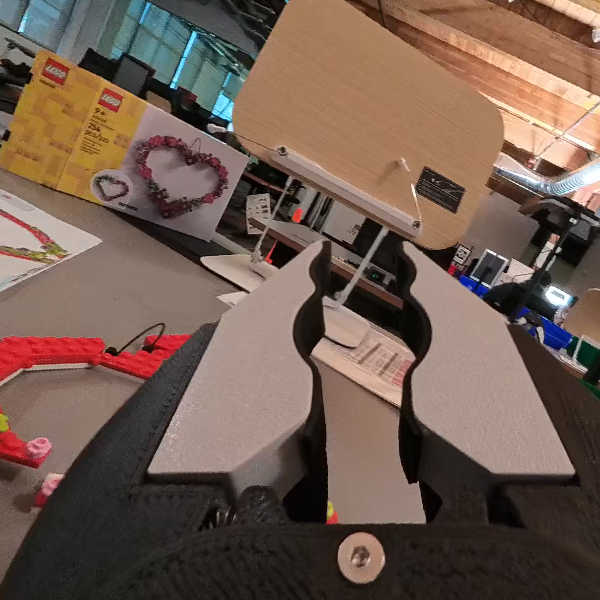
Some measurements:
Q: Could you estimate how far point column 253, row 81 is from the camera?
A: ~48.8 cm.
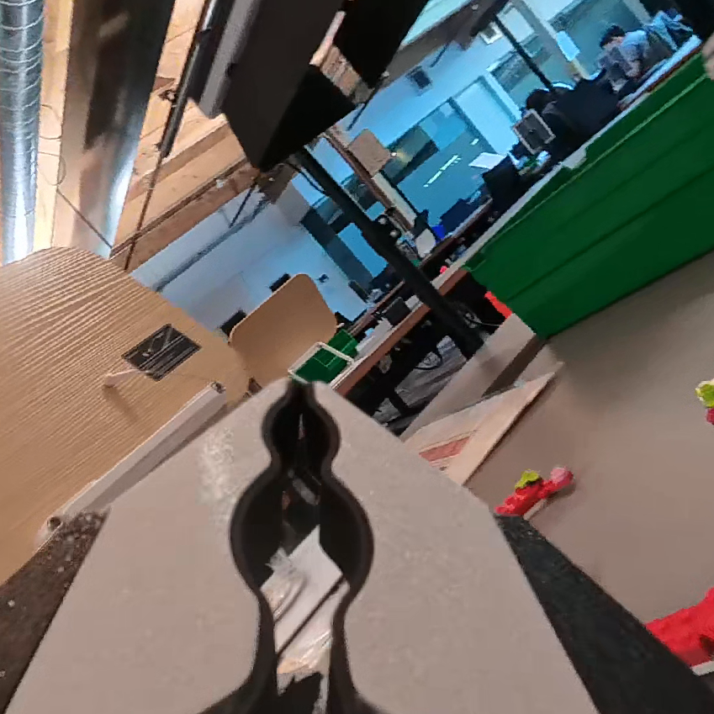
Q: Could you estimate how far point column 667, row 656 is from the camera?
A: ~7.5 cm.
